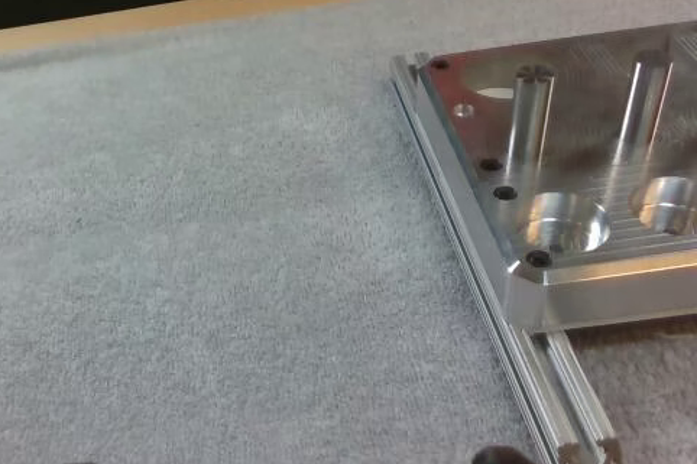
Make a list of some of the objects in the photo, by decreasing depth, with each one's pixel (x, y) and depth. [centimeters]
- silver metal block: [569, 166], 40.2 cm
- small silver metal part: [651, 68], 38.6 cm
- small silver metal part: [534, 86], 38.4 cm

